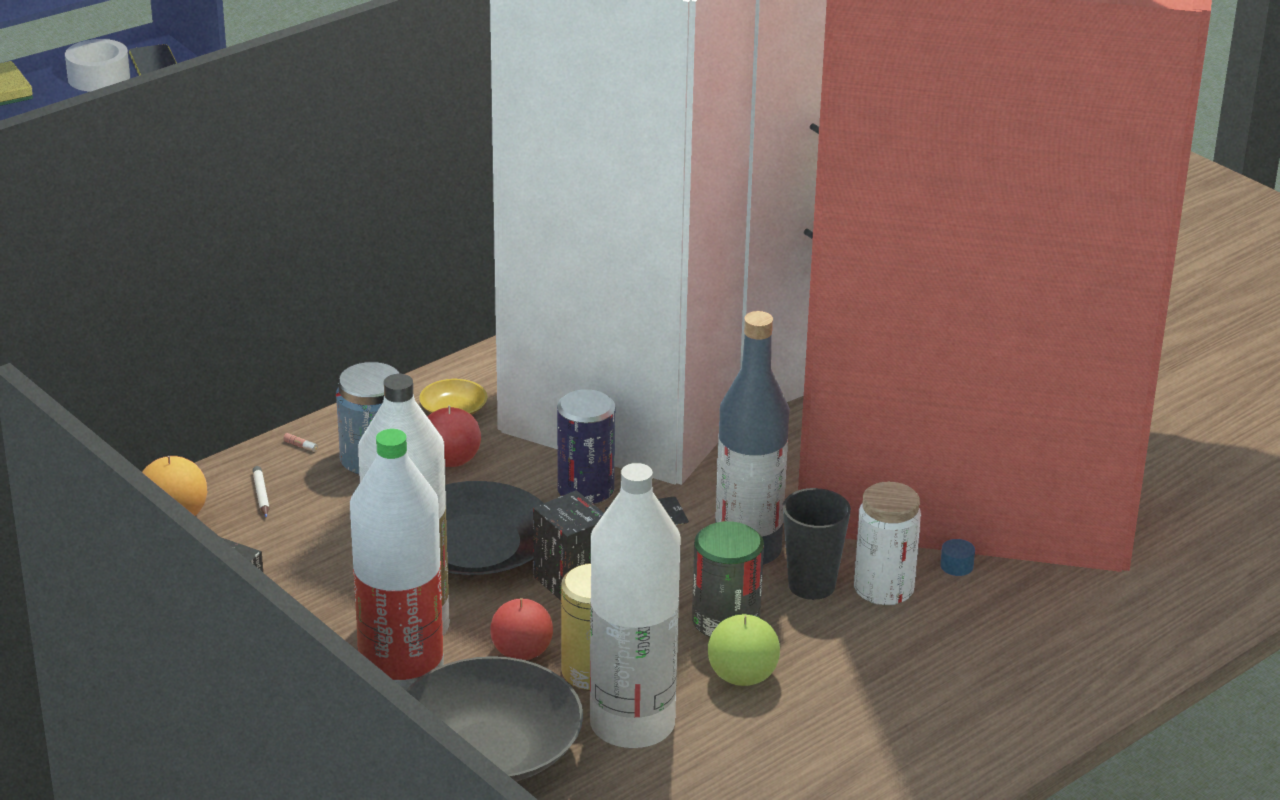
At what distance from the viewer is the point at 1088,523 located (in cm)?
291.3

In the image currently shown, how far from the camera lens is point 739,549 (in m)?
2.779

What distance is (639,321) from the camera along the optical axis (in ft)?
9.755

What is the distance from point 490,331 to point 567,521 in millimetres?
892

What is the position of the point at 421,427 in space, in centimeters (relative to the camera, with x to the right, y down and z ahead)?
(-22.3, 2.8, 268.6)

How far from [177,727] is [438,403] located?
57.6 centimetres

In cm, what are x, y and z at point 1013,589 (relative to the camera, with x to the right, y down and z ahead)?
(41.3, 20.9, 291.0)

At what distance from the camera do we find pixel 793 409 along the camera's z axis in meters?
3.206

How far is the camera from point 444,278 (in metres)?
3.588

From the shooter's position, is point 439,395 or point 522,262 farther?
point 439,395

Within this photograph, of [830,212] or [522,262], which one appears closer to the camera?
[830,212]

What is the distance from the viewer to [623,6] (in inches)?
109.20

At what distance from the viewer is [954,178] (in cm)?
271.4

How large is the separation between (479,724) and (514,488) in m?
0.394

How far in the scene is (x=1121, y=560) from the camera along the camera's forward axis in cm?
293.2

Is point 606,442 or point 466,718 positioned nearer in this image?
point 466,718

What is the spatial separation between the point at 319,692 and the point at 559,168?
2.328ft
